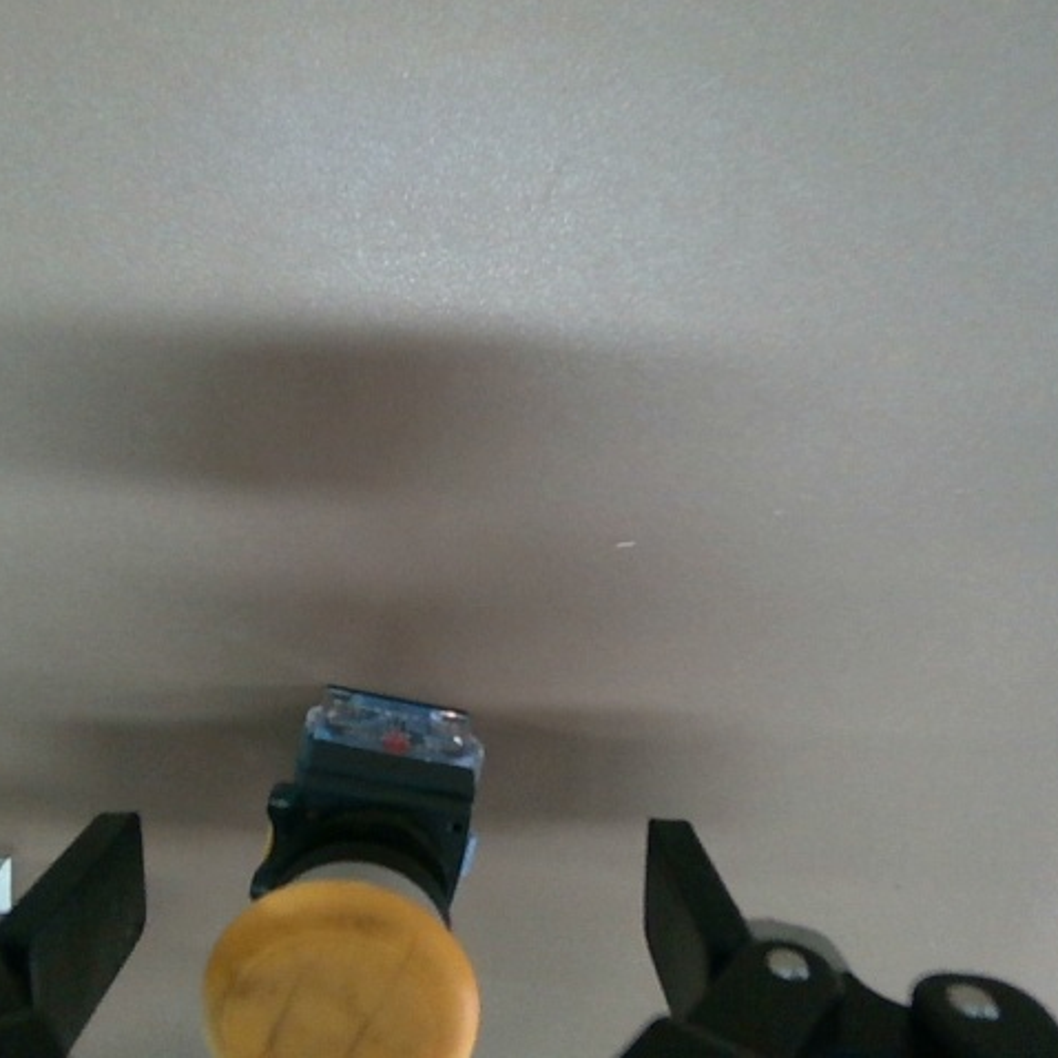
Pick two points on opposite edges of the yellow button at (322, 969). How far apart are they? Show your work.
Actual span ~ 3.6 cm
Endpoints: (206, 969), (472, 969)
Apparent span = 472 - 206 = 266 px
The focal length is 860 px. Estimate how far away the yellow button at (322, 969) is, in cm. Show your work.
Distance = focal length * actual span / apparent span = 860 * 3.6 / 266 = 11.6 cm
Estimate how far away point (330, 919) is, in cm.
11.3
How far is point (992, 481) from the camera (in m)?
0.183
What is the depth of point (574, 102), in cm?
16.2
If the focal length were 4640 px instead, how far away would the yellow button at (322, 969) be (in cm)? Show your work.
Distance = focal length * actual span / apparent span = 4640 * 3.6 / 266 = 62.8 cm
